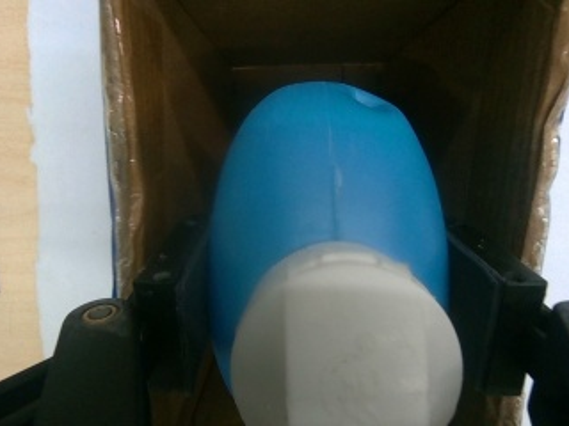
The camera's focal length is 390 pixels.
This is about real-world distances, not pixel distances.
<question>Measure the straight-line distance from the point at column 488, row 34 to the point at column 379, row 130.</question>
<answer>2.2 inches.</answer>
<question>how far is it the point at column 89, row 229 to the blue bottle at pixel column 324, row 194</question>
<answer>9.3 inches.</answer>
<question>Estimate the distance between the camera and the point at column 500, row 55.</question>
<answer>4.0 inches.</answer>
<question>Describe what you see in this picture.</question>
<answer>A blue bottle with a large off-white cap is between two black gripper fingers. Behind and around it is an open cardboard box with a dark interior. A light wooden surface shows at the left edge.</answer>
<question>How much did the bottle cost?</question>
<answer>The photo doesn't show a price, so I can't tell what it cost.</answer>
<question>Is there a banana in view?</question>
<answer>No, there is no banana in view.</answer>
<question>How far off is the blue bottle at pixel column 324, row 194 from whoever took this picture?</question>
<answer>3.0 inches.</answer>
